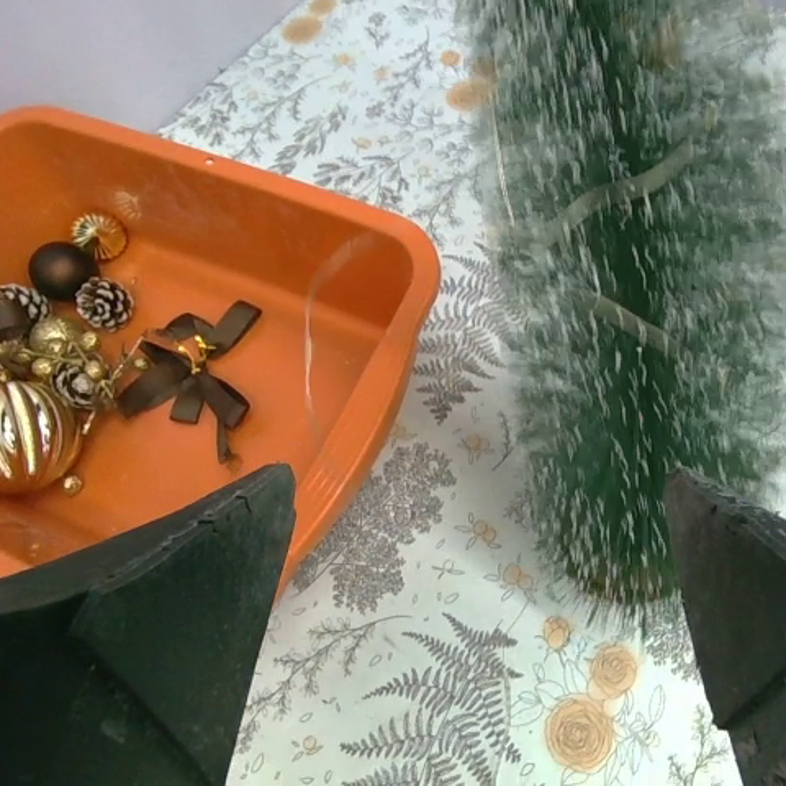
**Should a planner that only sees the left half of the picture be able to grasp the frosted pine cone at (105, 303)?**
yes

**Suppose a grasp at the current spot misses the frosted pine cone. Seen from the camera, which side of the frosted pine cone did the empty grasp land on, left or right?**
right

**Measuring in pixels up from the bottom edge of the photo, is the frosted pine cone at a lesser height than the gold shell ornament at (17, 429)?**
no

**After a pan to centre the gold shell ornament that goes twice as far as needed, on which side of centre does the gold shell ornament end up, right or left?**
right

**Is the left half of the image free of the gold shell ornament?**
no

